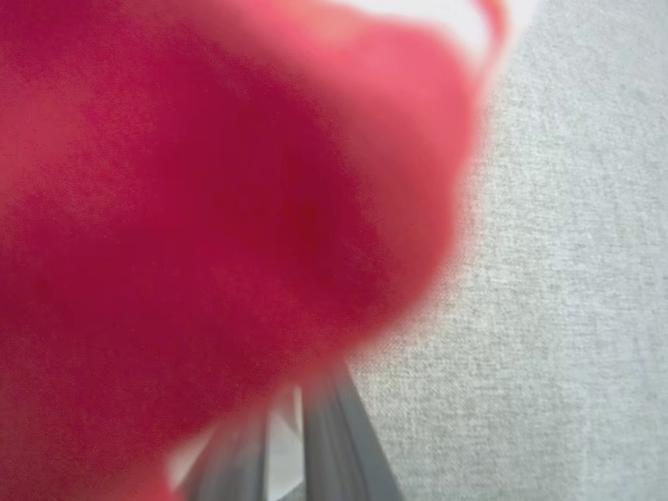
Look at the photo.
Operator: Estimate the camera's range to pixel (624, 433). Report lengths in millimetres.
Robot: 107 millimetres.
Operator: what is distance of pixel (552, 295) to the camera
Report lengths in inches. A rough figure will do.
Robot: 5 inches.
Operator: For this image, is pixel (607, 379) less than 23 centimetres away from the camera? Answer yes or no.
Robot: yes
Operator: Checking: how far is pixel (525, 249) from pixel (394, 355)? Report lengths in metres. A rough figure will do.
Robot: approx 0.06 metres
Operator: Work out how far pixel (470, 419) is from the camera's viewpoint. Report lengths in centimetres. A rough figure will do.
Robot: Pixel (470, 419) sits about 10 centimetres away.
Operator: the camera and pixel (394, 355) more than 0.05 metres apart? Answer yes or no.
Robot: yes
